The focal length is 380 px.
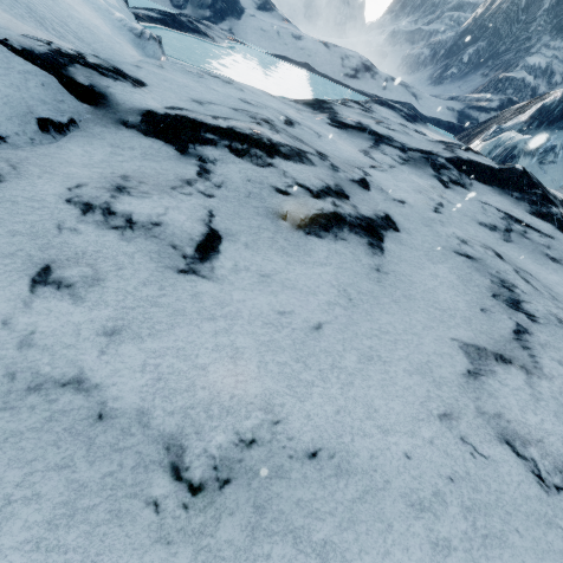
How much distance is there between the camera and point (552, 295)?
23.5 feet

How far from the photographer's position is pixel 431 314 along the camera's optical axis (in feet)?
16.5

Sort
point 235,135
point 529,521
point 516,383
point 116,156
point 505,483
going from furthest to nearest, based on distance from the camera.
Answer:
1. point 235,135
2. point 116,156
3. point 516,383
4. point 505,483
5. point 529,521

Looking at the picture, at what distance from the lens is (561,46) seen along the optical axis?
173 feet

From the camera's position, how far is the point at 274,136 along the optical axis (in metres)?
7.32

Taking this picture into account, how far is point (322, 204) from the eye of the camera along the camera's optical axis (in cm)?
604

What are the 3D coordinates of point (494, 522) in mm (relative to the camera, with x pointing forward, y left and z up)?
(2749, -1524, -1723)

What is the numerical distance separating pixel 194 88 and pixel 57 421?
9637mm

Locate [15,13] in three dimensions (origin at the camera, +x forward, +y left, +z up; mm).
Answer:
(6703, 4794, 4830)

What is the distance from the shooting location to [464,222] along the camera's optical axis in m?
9.13

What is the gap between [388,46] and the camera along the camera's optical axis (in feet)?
231

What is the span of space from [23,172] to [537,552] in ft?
18.3

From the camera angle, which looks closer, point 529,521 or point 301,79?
point 529,521

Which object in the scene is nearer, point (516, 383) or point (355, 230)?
point (516, 383)

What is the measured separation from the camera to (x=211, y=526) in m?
2.08

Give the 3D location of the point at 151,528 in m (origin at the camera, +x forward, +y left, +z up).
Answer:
(1.97, 0.69, -1.31)

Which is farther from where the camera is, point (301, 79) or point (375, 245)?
point (301, 79)

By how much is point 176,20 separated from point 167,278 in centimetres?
2642

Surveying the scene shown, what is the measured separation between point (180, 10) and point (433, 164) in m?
34.9

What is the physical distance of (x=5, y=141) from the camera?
14.0ft

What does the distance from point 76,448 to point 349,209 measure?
210 inches

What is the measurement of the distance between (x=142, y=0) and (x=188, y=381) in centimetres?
4237

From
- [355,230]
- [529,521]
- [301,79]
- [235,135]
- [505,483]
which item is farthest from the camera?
[301,79]
